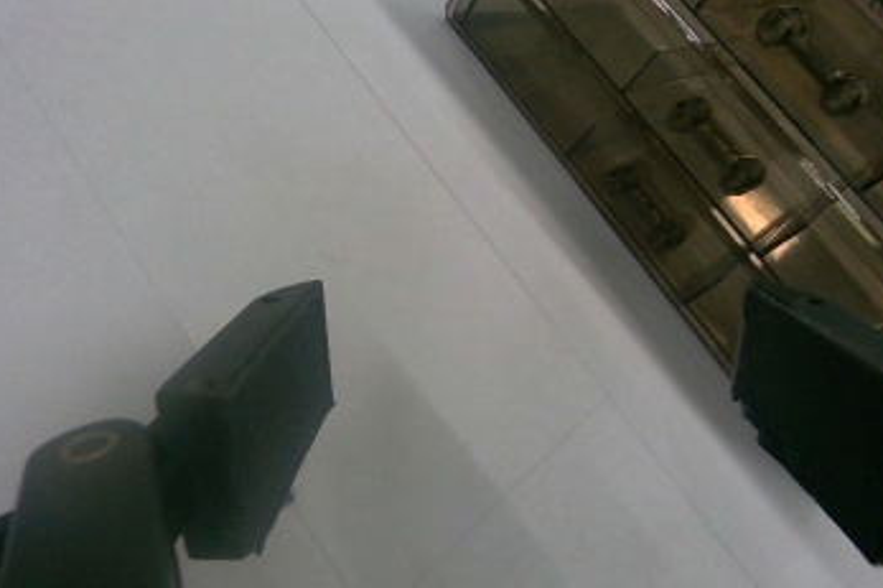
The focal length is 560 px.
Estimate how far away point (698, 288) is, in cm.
19.7
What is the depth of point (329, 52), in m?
0.19
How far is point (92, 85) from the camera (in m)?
0.14
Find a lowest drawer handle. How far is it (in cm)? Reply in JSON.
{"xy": [785, 21], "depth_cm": 14.5}
